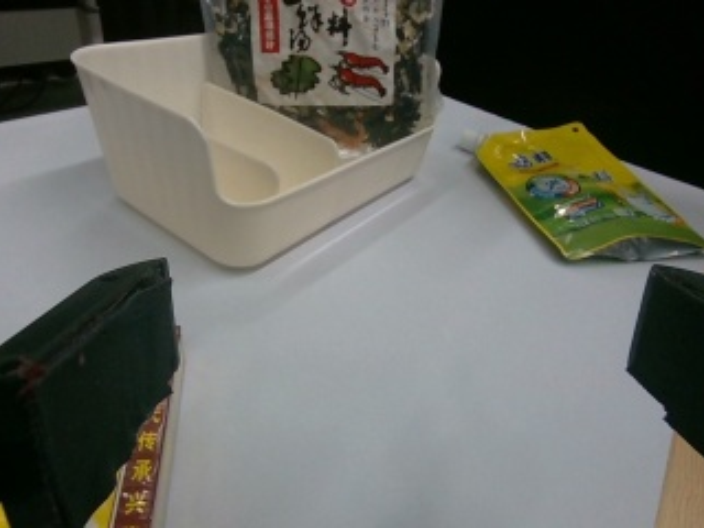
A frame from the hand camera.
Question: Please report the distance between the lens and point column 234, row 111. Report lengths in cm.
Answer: ~33.5 centimetres

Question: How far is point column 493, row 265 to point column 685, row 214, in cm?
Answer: ~24.4 centimetres

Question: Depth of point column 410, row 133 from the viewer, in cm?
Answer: ~37.1 centimetres

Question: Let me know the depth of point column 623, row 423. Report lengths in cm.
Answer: ~23.2 centimetres

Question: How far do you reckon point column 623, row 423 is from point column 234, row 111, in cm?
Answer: ~30.3 centimetres

